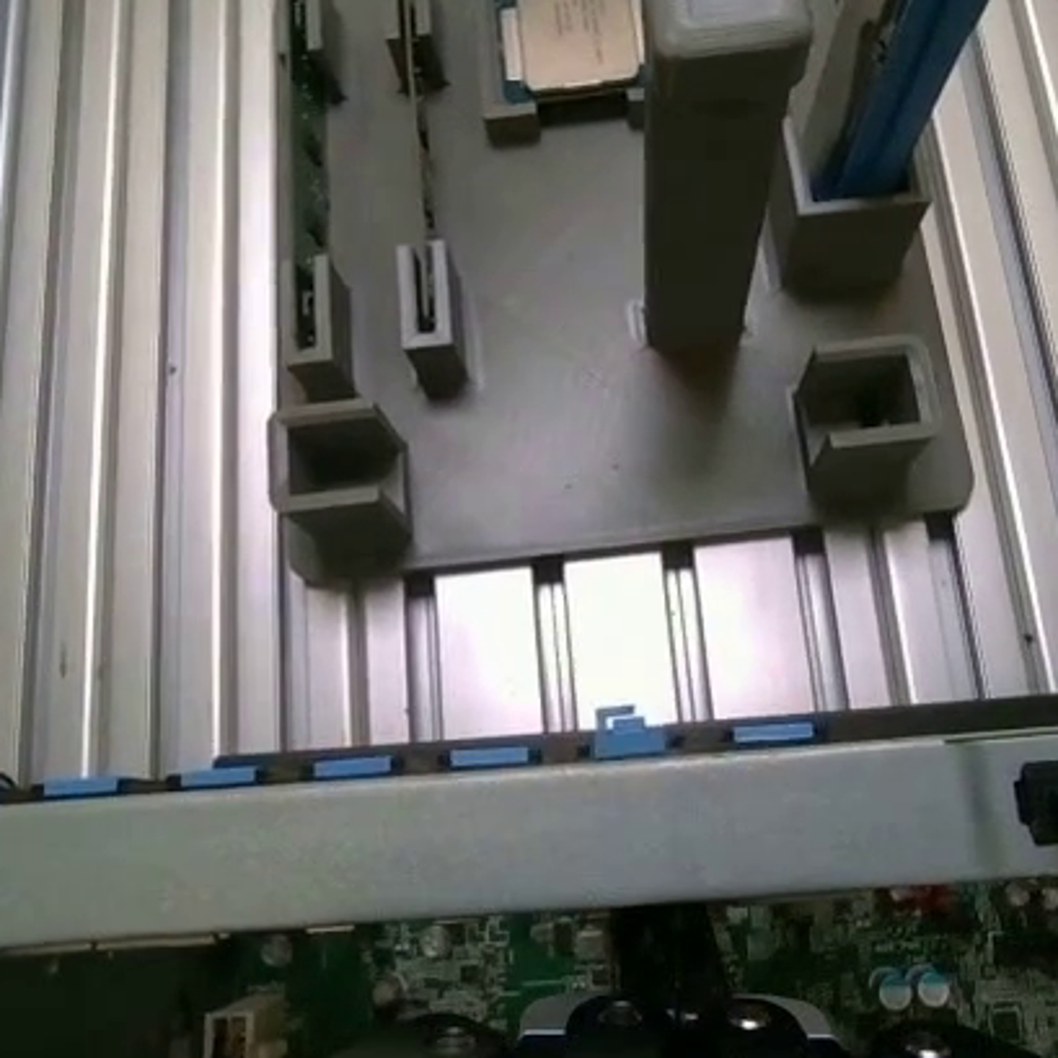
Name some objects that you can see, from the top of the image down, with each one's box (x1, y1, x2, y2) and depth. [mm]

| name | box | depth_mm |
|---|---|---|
| silver metal bar | [693, 538, 812, 717] | 301 |
| silver metal bar | [564, 554, 678, 727] | 303 |
| silver metal bar | [435, 569, 543, 740] | 304 |

